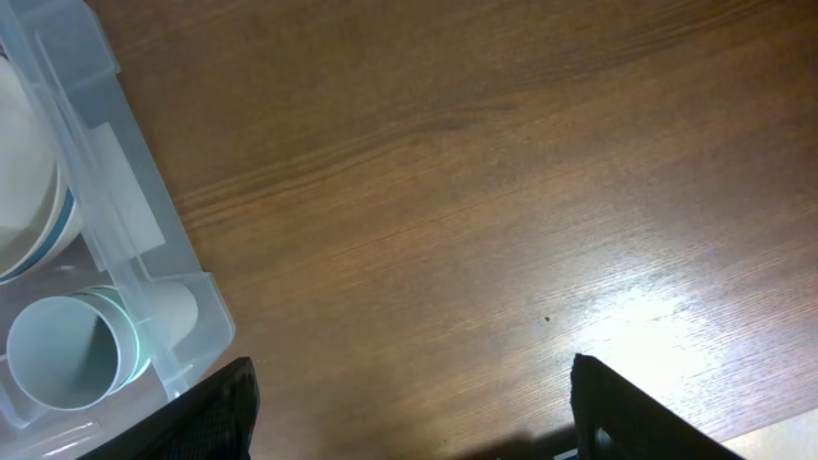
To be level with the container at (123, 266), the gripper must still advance 15.8 cm.
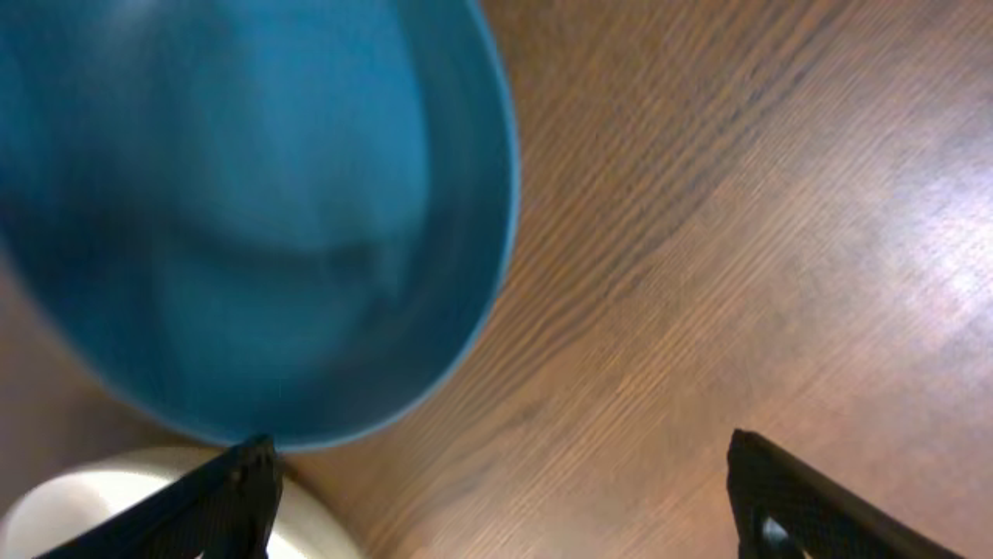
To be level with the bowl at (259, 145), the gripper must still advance 14.2 cm.
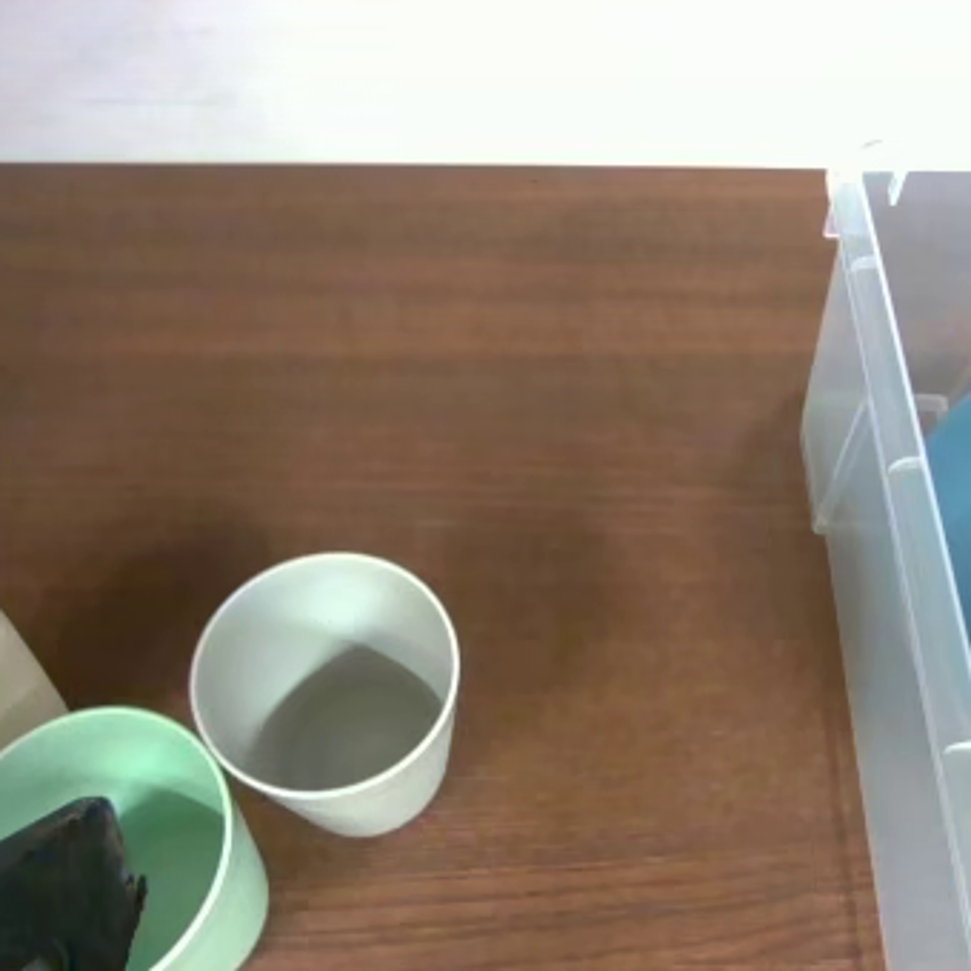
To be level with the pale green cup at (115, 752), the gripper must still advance 14.4 cm.
